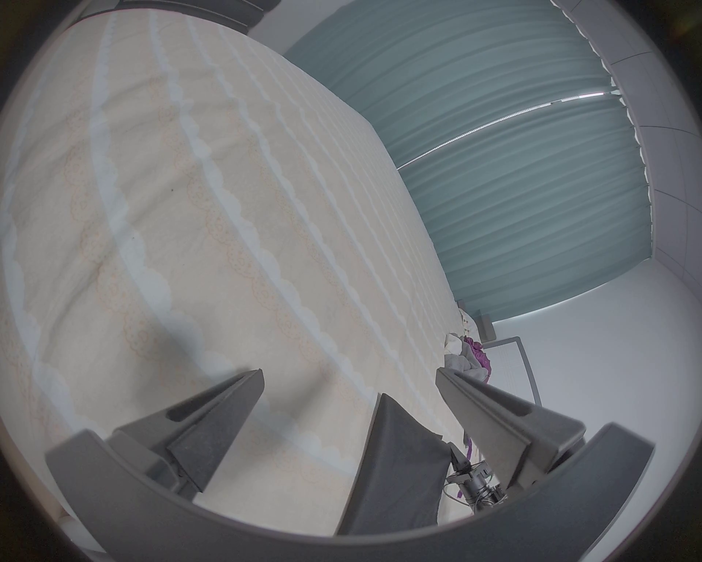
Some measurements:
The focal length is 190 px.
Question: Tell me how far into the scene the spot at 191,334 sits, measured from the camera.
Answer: From the look of it, the spot at 191,334 is 8.2 cm from the camera.

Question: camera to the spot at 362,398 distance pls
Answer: The spot at 362,398 appears at a camera distance of 17.8 cm.

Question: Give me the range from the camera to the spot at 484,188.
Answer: The spot at 484,188 lies at roughly 115.4 cm from the camera.

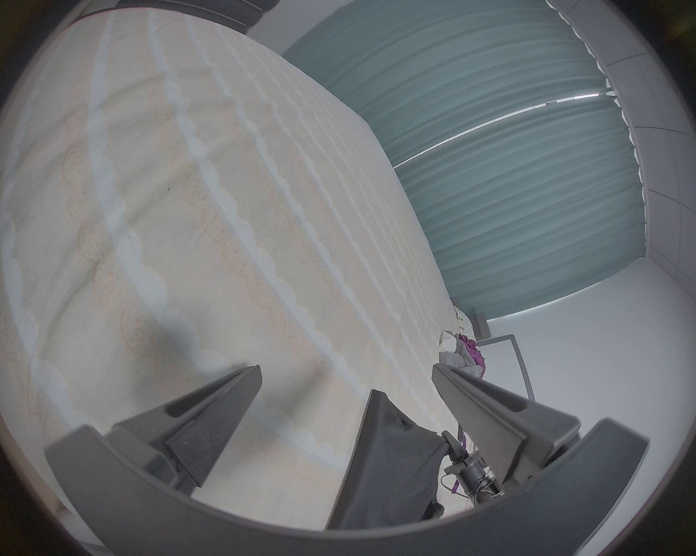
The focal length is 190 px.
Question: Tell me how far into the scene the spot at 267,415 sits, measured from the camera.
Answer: From the look of it, the spot at 267,415 is 10.1 cm from the camera.

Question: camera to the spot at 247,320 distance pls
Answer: The spot at 247,320 appears at a camera distance of 11.5 cm.

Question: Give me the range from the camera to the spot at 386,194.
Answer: The spot at 386,194 lies at roughly 59.0 cm from the camera.

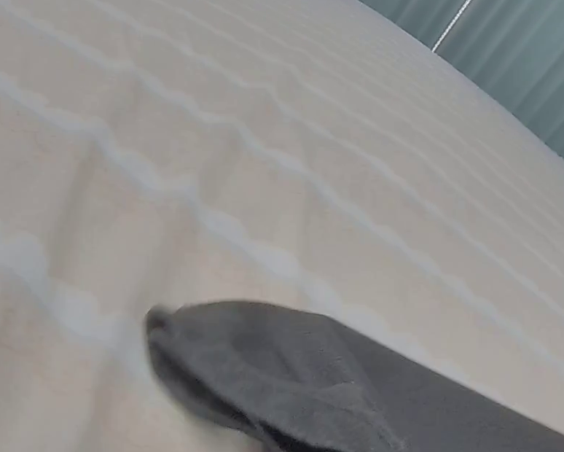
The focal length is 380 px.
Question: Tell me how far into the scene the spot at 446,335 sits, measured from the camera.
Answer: From the look of it, the spot at 446,335 is 19.3 cm from the camera.

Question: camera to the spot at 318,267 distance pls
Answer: The spot at 318,267 appears at a camera distance of 19.1 cm.

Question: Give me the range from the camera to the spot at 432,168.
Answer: The spot at 432,168 lies at roughly 35.5 cm from the camera.

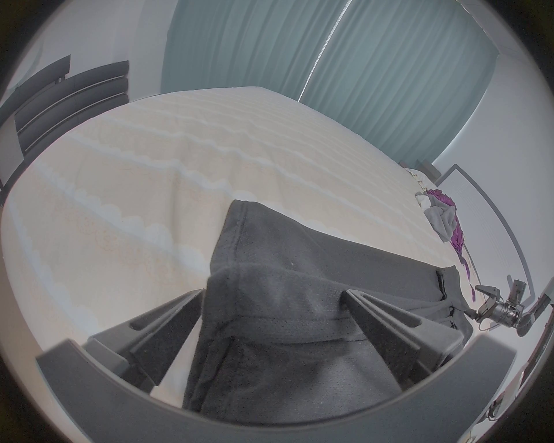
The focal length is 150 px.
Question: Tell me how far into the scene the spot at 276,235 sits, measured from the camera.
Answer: From the look of it, the spot at 276,235 is 12.6 cm from the camera.

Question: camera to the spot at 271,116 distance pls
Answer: The spot at 271,116 appears at a camera distance of 37.5 cm.

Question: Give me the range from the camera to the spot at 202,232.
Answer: The spot at 202,232 lies at roughly 11.1 cm from the camera.

